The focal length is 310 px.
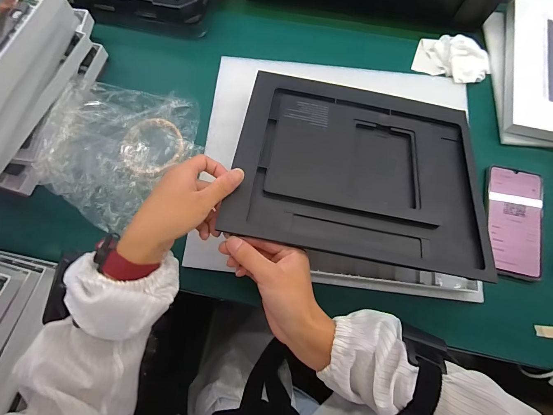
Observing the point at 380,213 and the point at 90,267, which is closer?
the point at 90,267

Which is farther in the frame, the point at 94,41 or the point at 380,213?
the point at 94,41

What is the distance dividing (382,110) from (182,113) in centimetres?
28.4

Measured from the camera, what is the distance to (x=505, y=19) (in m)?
0.480

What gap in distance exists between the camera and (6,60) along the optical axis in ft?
1.065

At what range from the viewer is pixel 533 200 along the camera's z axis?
410mm

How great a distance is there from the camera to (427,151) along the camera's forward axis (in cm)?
39.1

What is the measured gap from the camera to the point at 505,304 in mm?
392

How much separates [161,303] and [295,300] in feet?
0.394

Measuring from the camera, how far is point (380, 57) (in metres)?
0.507

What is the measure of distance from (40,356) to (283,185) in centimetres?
26.4

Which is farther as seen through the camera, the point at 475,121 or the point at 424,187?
the point at 475,121

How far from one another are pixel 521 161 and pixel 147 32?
0.595 metres

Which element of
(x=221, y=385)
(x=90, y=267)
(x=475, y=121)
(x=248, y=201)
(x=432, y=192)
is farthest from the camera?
(x=221, y=385)

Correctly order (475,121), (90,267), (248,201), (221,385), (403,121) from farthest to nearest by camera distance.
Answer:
1. (221,385)
2. (475,121)
3. (403,121)
4. (248,201)
5. (90,267)

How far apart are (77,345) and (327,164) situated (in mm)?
304

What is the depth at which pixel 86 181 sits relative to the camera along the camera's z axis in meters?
0.406

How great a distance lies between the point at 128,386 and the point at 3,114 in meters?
0.326

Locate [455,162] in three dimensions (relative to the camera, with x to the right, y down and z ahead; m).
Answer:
(0.226, -0.057, 0.390)

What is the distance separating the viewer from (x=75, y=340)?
26.9 centimetres

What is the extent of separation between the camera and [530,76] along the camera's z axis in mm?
441

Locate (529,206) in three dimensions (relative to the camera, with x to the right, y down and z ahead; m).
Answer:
(0.332, -0.002, 0.407)

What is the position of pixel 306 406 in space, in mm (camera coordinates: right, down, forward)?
(47, 313, 486)
